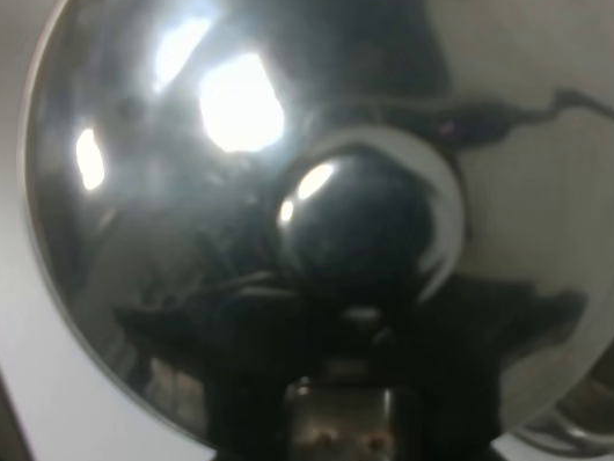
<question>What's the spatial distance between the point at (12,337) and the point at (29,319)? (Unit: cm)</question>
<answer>Somewhere around 1.0 cm.</answer>
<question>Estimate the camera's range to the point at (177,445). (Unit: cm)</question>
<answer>The depth is 30.4 cm.</answer>
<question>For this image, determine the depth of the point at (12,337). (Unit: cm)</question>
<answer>The point at (12,337) sits about 29.9 cm away.</answer>
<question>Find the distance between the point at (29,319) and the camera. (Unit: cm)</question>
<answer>Maybe 30.0 cm.</answer>
